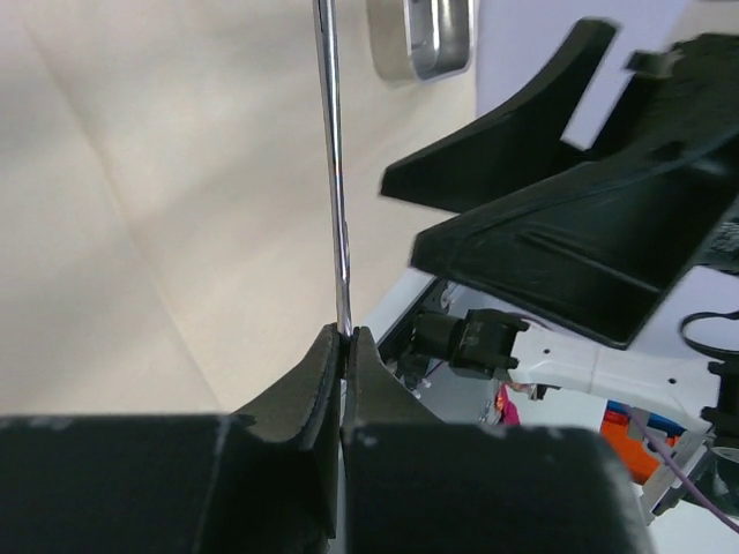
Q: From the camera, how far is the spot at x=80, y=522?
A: roughly 2.9 cm
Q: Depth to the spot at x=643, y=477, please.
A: roughly 242.3 cm
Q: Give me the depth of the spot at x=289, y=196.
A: roughly 38.1 cm
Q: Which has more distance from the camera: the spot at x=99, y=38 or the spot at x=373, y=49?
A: the spot at x=373, y=49
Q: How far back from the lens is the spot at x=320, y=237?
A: roughly 42.4 cm
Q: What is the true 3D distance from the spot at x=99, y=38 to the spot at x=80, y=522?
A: roughly 28.7 cm
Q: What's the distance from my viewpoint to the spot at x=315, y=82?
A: roughly 38.4 cm
